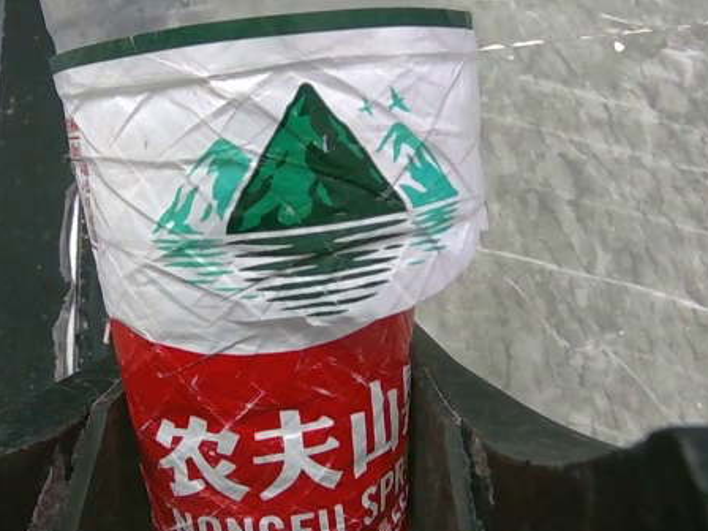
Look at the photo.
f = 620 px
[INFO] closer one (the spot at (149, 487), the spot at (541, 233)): the spot at (149, 487)
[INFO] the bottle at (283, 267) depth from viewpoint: 7.2 cm
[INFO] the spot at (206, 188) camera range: 7.0 cm
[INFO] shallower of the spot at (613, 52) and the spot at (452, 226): the spot at (452, 226)
